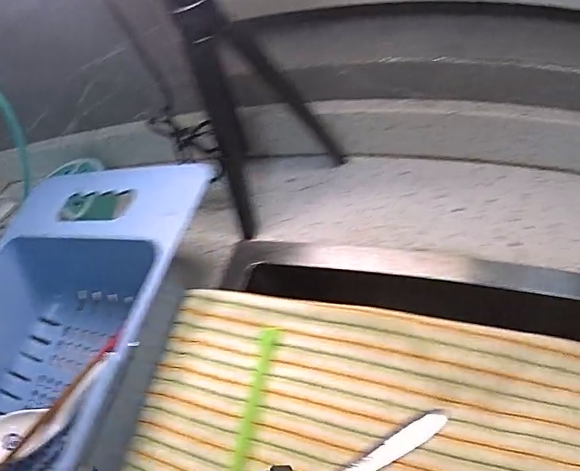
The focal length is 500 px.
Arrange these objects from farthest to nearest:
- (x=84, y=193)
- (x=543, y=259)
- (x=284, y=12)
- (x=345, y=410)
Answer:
1. (x=284, y=12)
2. (x=84, y=193)
3. (x=543, y=259)
4. (x=345, y=410)

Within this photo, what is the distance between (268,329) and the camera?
288 millimetres

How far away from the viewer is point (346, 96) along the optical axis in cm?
38.8

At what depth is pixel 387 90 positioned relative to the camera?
1.220 ft

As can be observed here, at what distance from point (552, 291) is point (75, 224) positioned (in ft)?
1.081

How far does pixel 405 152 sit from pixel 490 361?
0.205m

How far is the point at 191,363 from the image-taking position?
11.35 inches

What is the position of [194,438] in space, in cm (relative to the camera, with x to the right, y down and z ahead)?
(-5.2, 11.2, 25.7)

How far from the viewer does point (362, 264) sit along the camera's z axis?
0.348 metres

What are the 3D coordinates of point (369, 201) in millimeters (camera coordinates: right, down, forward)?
(62, -28, 385)

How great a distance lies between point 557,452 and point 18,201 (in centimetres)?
47.8

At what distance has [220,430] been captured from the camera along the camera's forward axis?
0.257 meters

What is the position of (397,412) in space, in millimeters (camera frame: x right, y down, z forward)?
(58, 86, 239)

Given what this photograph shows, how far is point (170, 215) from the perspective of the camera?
0.305 meters

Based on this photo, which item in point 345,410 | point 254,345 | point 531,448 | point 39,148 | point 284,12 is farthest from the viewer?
point 39,148

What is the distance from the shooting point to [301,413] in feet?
0.828

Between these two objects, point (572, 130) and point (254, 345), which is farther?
point (572, 130)

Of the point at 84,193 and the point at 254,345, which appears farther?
the point at 84,193

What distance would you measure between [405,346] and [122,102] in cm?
35.0

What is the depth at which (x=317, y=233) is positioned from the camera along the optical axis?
0.380m

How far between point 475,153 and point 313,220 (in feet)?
0.467

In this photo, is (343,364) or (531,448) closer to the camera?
(531,448)

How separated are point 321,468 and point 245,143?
0.972 feet
